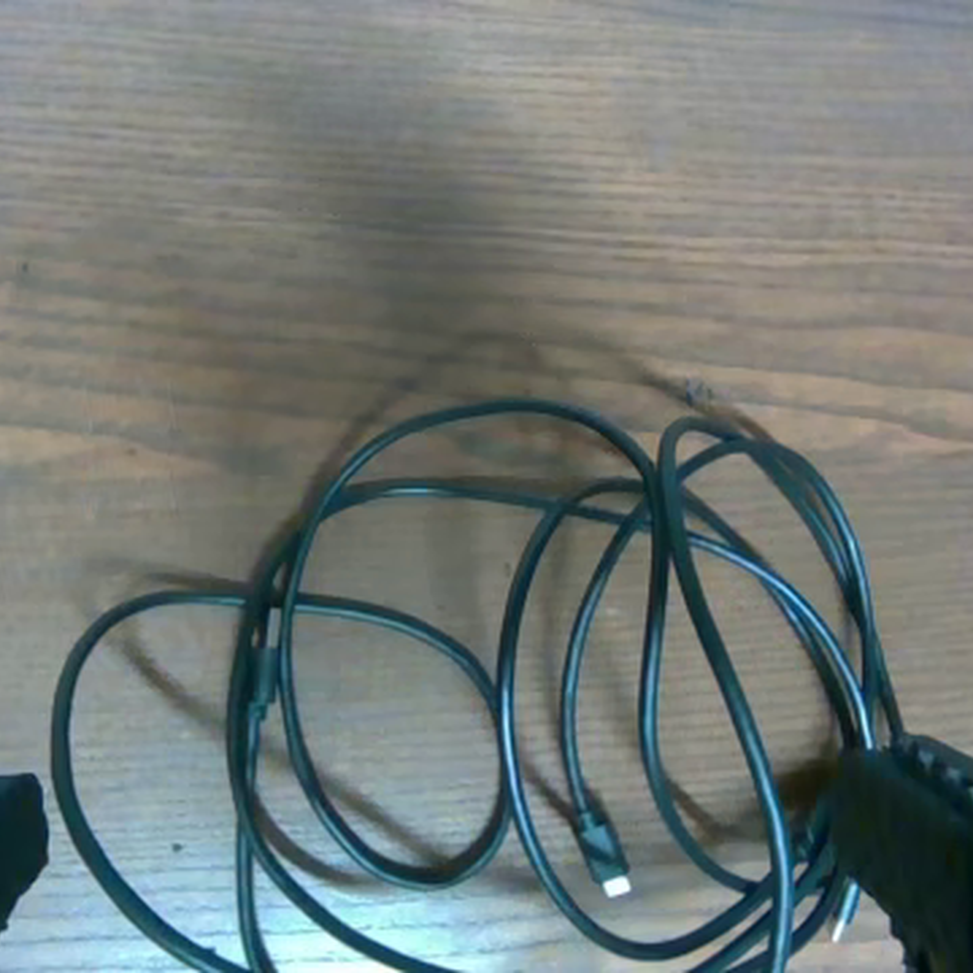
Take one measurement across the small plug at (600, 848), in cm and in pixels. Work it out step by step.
Real span ≈ 2.7 cm
Edges: (587, 815), (620, 895)
Apparent span = √((620 - 587)² + (895 - 815)²) = 87 px
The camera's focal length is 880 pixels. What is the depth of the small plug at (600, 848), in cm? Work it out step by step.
Distance from the camera = focal length · real span / apparent span = 880 · 2.7 / 87 = 27.3 cm
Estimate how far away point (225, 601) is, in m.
0.280
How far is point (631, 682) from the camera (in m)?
0.296
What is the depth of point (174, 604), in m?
0.279
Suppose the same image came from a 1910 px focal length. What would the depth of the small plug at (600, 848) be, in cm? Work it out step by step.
Distance from the camera = focal length · real span / apparent span = 1910 · 2.7 / 87 = 59.3 cm
